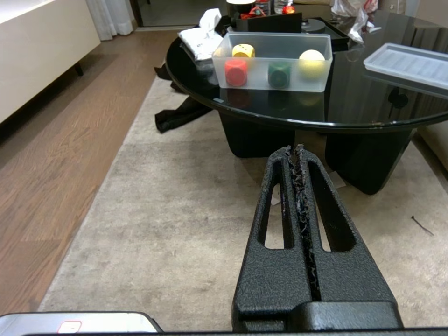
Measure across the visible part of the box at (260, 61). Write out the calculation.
Actual span ≈ 24.8 cm
Edges: (212, 60), (330, 63)
Apparent span = sqrt((330 - 212)^2 + (63 - 60)^2) = 118 px
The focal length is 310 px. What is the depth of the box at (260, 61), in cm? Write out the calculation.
Distance = focal length * actual span / apparent span = 310 * 24.8 / 118 = 65.2 cm
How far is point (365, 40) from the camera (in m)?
0.924
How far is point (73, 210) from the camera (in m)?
0.981
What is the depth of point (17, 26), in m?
1.271
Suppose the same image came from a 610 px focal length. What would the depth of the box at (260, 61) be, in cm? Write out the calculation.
Distance = focal length * actual span / apparent span = 610 * 24.8 / 118 = 128.2 cm
